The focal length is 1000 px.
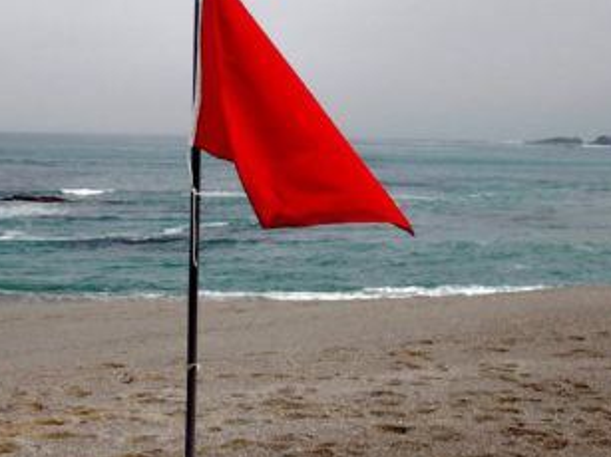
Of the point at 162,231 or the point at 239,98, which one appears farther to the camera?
the point at 162,231

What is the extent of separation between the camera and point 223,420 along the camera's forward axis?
7.05 meters

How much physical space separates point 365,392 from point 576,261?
55.7 feet

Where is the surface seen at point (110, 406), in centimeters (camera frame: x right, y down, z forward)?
(-149, 134, 756)

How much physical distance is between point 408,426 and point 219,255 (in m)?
17.2

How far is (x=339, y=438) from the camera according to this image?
21.7ft

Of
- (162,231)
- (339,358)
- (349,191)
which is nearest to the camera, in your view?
(349,191)

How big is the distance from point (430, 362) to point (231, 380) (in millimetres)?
1999

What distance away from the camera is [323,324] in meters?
12.4

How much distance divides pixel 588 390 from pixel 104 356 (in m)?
4.73

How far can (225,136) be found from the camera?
4165 mm

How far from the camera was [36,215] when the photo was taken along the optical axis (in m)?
33.9

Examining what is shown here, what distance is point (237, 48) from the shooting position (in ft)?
13.8

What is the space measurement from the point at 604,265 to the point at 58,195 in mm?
26733

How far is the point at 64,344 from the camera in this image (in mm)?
11184

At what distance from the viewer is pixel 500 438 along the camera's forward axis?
666 cm

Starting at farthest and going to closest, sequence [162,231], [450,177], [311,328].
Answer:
[450,177], [162,231], [311,328]

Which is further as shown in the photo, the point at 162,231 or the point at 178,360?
the point at 162,231

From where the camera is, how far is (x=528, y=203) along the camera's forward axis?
147 feet

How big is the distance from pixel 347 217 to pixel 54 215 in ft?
103

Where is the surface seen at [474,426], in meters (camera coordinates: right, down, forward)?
(1.12, 1.33, 6.99)

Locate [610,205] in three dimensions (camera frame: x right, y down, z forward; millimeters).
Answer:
(12964, -1062, 44417)

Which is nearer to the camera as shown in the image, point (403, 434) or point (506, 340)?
point (403, 434)
